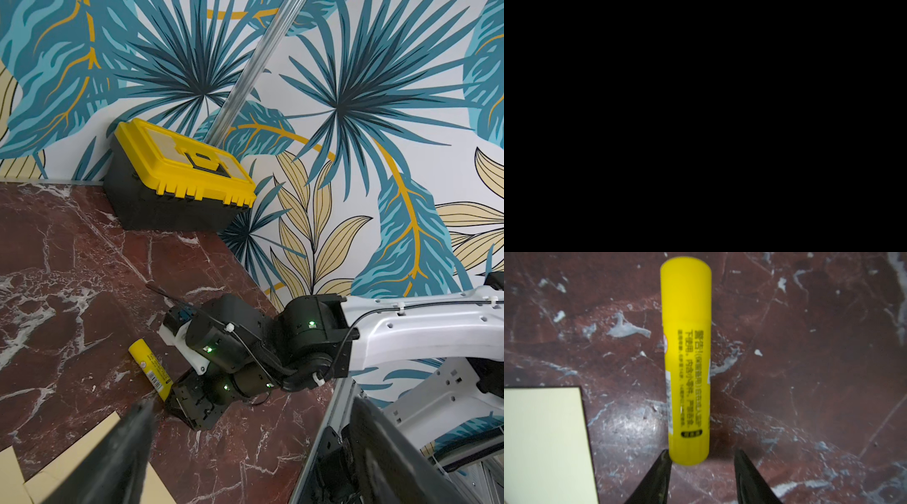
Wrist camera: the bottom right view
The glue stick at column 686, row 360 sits 6 cm from the gripper's fingertips.
